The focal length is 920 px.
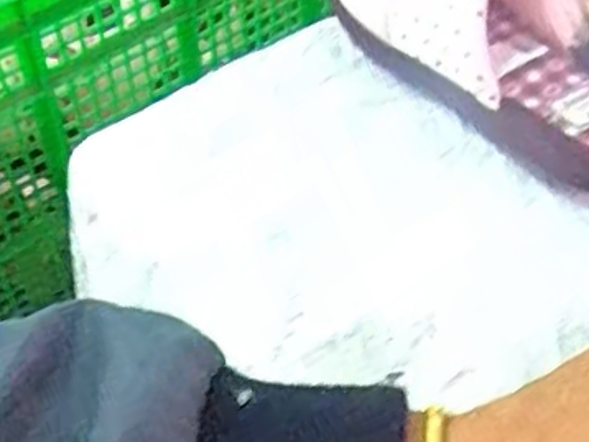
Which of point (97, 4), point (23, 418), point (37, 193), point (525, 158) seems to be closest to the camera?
point (23, 418)

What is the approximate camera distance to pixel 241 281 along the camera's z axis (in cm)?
44.8

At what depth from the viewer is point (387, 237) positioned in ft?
1.539

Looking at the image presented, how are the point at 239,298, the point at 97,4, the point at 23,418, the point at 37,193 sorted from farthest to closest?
1. the point at 37,193
2. the point at 97,4
3. the point at 239,298
4. the point at 23,418

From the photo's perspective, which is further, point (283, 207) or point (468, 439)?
point (283, 207)

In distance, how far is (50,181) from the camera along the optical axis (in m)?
0.747

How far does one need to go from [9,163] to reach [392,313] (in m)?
0.393

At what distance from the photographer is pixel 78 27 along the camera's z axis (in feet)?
2.206

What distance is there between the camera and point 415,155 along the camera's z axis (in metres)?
0.510

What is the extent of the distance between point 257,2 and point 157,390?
1.932ft

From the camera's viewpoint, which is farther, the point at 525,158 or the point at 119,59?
the point at 119,59

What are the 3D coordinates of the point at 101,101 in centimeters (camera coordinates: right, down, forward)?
(-15.8, -9.8, 74.0)

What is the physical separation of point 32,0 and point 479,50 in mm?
312

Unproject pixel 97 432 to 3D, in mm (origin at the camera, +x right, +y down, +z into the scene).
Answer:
(-56, 60, 258)

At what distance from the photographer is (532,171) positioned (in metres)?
0.490

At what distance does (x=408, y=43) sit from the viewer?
52.5 cm

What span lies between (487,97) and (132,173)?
195 mm

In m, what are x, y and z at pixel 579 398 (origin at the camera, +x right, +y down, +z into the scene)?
(0.082, 0.051, 0.275)

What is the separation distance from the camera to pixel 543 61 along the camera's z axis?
1.690 feet

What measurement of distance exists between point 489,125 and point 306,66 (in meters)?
0.111

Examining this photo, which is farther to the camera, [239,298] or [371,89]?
[371,89]

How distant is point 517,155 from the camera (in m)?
0.497

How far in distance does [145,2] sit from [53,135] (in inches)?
5.12
